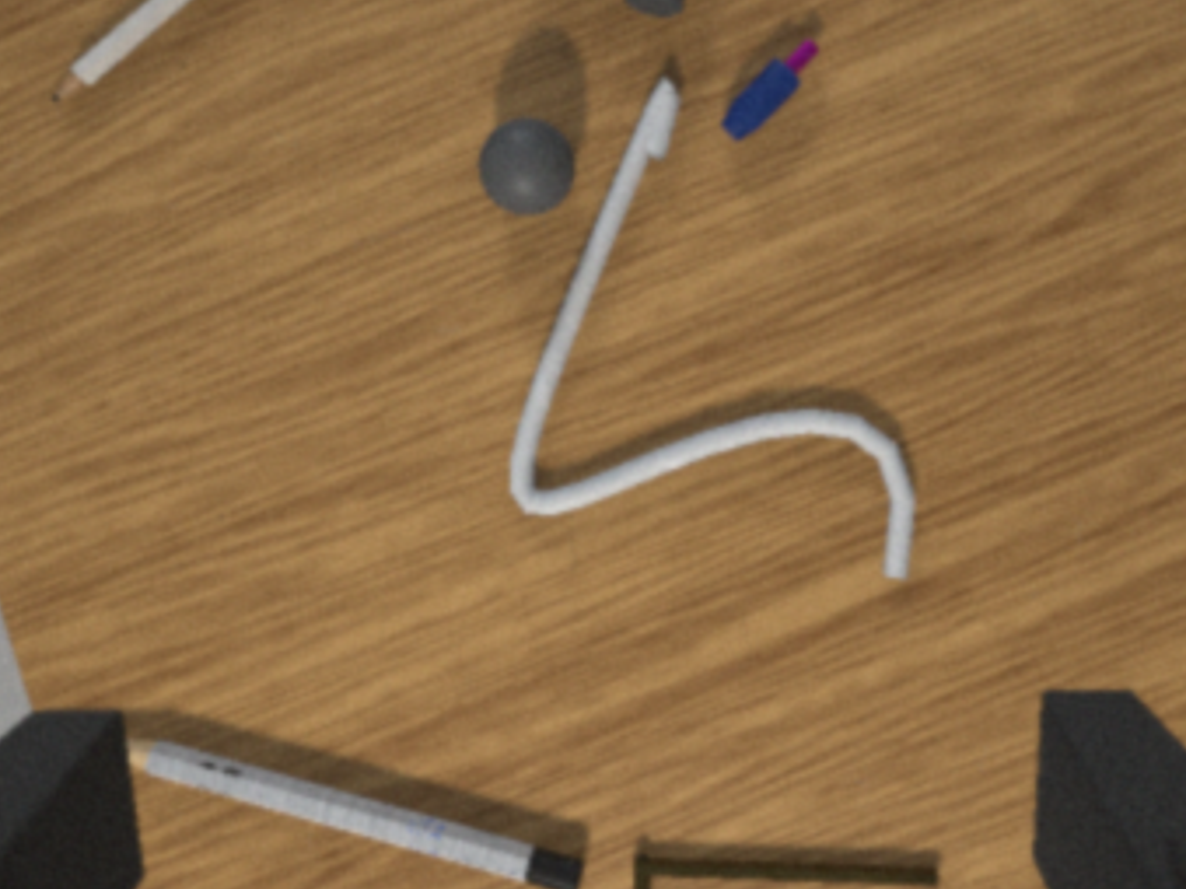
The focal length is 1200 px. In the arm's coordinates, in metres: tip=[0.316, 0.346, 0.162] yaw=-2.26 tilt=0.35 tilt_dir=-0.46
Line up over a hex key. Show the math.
Hex key: at (750, 873)
Where the gripper would land: (714, 576)
Gap right in the image ≈ 0.008 m
Gap up in the image ≈ -0.077 m
Image right, in the arm's axes = (cos(yaw), sin(yaw)) = (cos(-2.26), sin(-2.26)) = (-0.636, -0.772)
Image up, in the arm's axes = (-sin(yaw), cos(yaw)) = (0.772, -0.636)
Move = gap right × image right + gap up × image up = 0.008 × (-0.636, -0.772) + (-0.077) × (0.772, -0.636) = (-0.065, 0.043) m
Target = tip + move = (0.316, 0.346) + (-0.065, 0.043) = (0.251, 0.389) m
Length of the move = √((-0.065)² + 0.043²) = 0.078 m
Lined up before moving (within 0.02 m)? 0.078 ≥ 0.02, so no
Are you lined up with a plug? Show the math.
Plug: at (767, 92)
Where the gripper would land: (714, 576)
Gap right in the image ≈ 0.019 m
Gap up in the image ≈ 0.134 m
Image right, in the arm's axes = (cos(yaw), sin(yaw)) = (cos(-2.26), sin(-2.26)) = (-0.636, -0.772)
Image up, in the arm's axes = (-sin(yaw), cos(yaw)) = (0.772, -0.636)
Move = gap right × image right + gap up × image up = 0.019 × (-0.636, -0.772) + 0.134 × (0.772, -0.636) = (0.091, -0.100) m
Target = tip + move = (0.316, 0.346) + (0.091, -0.100) = (0.407, 0.246) m
Length of the move = √(0.091² + (-0.100)²) = 0.135 m
Lined up (within 0.02 m)? 0.135 ≥ 0.02, so no
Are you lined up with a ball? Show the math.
Ball: at (526, 166)
Where the gripper would land: (714, 576)
Gap right in the image ≈ -0.046 m
Gap up in the image ≈ 0.112 m
Image right, in the arm's axes = (cos(yaw), sin(yaw)) = (cos(-2.26), sin(-2.26)) = (-0.636, -0.772)
Image up, in the arm's axes = (-sin(yaw), cos(yaw)) = (0.772, -0.636)
Move = gap right × image right + gap up × image up = -0.046 × (-0.636, -0.772) + 0.112 × (0.772, -0.636) = (0.116, -0.036) m
Target = tip + move = (0.316, 0.346) + (0.116, -0.036) = (0.432, 0.310) m
Length of the move = √(0.116² + (-0.036)²) = 0.121 m
Lined up (within 0.02 m)? 0.121 ≥ 0.02, so no
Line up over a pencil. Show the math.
Pencil: at (362, 817)
Where the gripper would land: (714, 576)
Gap right in the image ≈ -0.096 m
Gap up in the image ≈ -0.061 m
Image right, in the arm's axes = (cos(yaw), sin(yaw)) = (cos(-2.26), sin(-2.26)) = (-0.636, -0.772)
Image up, in the arm's axes = (-sin(yaw), cos(yaw)) = (0.772, -0.636)
Move = gap right × image right + gap up × image up = -0.096 × (-0.636, -0.772) + (-0.061) × (0.772, -0.636) = (0.014, 0.113) m
Target = tip + move = (0.316, 0.346) + (0.014, 0.113) = (0.330, 0.459) m
Length of the move = √(0.014² + 0.113²) = 0.114 m
Lined up before moving (within 0.02 m)? 0.114 ≥ 0.02, so no
